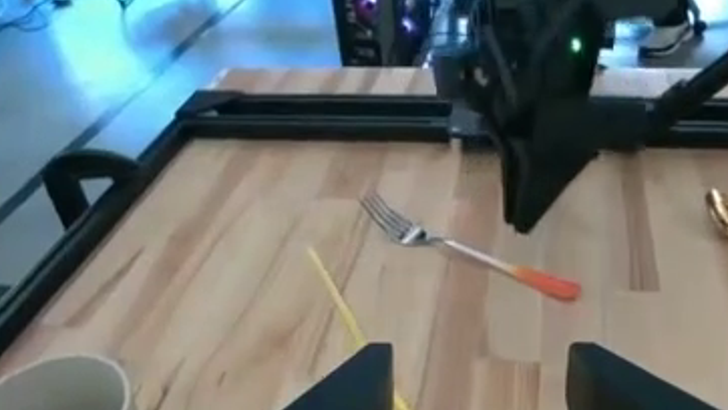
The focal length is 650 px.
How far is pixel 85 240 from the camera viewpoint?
0.60 meters

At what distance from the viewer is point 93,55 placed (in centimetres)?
360.3

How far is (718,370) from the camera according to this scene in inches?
15.66

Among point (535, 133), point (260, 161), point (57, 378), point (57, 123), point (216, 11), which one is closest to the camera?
point (57, 378)

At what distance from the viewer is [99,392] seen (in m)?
0.34

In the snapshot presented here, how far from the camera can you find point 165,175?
27.34 inches

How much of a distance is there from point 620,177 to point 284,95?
15.79 inches

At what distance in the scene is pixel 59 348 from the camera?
501mm

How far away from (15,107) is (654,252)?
10.735 ft

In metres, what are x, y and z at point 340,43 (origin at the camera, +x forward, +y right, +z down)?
(2.677, -0.083, -0.637)

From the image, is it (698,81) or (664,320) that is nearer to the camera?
(664,320)

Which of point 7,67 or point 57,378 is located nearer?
point 57,378

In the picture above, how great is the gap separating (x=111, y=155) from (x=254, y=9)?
3.46 metres

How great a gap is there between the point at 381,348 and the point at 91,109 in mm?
3222

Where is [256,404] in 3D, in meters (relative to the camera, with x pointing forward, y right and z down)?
(0.430, -0.071, 0.133)

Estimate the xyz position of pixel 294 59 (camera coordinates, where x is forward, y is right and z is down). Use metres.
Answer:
(3.254, -0.322, -0.693)

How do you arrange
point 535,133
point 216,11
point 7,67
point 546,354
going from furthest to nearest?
point 216,11
point 7,67
point 546,354
point 535,133

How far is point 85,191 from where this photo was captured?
698 millimetres

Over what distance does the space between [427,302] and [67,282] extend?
306 mm

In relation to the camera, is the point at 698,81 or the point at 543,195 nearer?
the point at 543,195

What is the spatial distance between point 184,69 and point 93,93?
42.5 cm

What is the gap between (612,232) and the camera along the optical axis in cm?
52.6

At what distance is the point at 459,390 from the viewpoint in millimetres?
415
